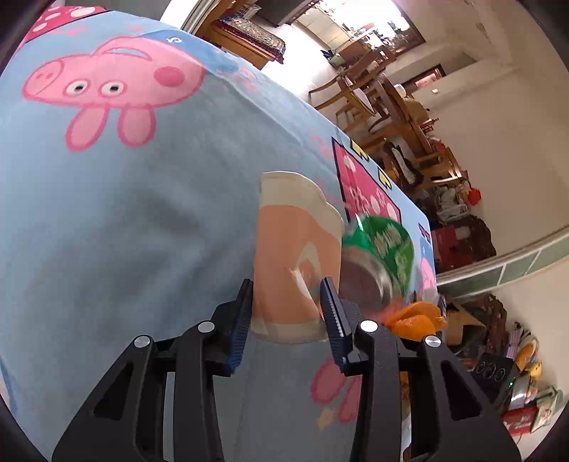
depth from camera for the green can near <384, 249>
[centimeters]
It's roughly 18.7 centimeters from the lens.
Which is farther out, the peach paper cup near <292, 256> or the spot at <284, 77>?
Probably the spot at <284, 77>.
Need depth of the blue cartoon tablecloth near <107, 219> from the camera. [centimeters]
Roughly 8.9 centimeters from the viewpoint.
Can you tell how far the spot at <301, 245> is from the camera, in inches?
Roughly 4.1 inches.
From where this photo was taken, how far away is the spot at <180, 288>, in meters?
Roughly 0.109 meters.
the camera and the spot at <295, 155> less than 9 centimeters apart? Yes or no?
no
